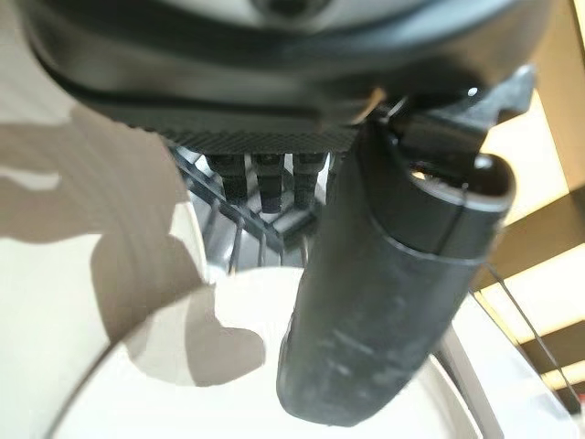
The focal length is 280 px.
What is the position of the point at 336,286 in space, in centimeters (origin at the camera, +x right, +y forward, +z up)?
(0.8, 6.9, -1.4)

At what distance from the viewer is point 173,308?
16.8 cm

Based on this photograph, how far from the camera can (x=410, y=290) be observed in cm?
5.8

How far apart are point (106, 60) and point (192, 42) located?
1.7cm

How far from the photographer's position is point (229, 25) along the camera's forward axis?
1.71 inches

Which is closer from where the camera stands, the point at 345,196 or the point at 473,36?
the point at 473,36

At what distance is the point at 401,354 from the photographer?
7.0cm

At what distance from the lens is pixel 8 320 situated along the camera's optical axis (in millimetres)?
122

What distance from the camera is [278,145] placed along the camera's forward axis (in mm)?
84

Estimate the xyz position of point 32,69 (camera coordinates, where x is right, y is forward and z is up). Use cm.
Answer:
(-16.0, 16.0, 9.5)

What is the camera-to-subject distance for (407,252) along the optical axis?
0.172 ft

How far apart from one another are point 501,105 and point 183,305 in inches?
6.99

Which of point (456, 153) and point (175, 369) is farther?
point (175, 369)

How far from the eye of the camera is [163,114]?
6.1 centimetres

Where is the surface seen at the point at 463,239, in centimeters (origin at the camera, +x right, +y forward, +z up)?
(2.8, 4.8, -0.1)

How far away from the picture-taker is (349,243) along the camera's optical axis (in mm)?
62

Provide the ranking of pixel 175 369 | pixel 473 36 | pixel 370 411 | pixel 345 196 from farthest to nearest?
1. pixel 175 369
2. pixel 370 411
3. pixel 345 196
4. pixel 473 36

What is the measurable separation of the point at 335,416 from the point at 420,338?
0.048 m

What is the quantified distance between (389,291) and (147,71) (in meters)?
0.064

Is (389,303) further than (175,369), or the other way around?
(175,369)

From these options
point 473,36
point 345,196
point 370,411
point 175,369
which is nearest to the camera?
point 473,36

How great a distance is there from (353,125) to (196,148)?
4.8 cm
